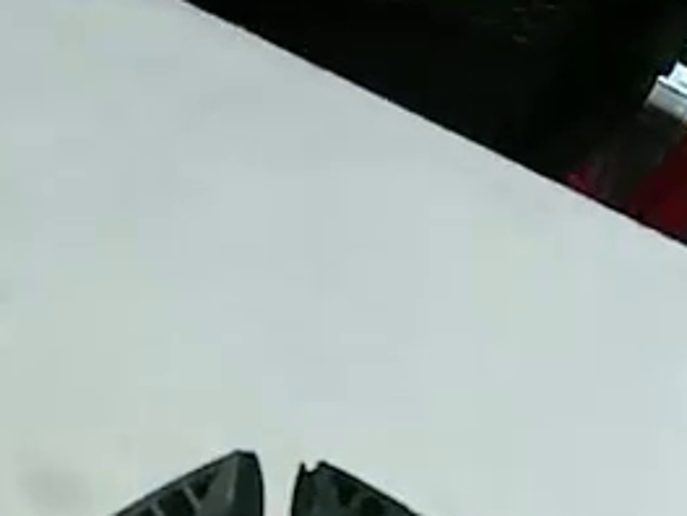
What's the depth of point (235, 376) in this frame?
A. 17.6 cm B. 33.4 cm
B.
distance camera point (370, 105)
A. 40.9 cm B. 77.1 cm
A.
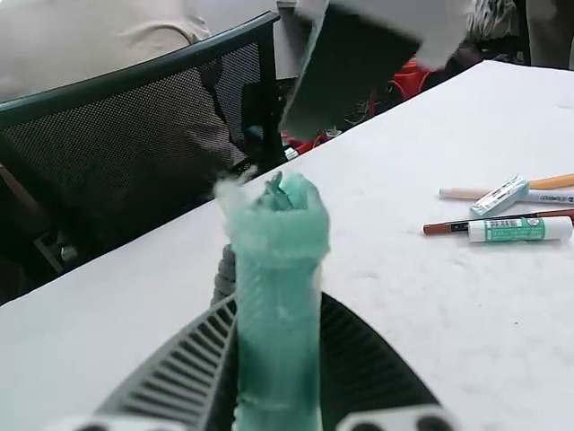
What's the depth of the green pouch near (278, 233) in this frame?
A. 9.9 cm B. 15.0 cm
A.
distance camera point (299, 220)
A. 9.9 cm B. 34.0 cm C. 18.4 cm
A.
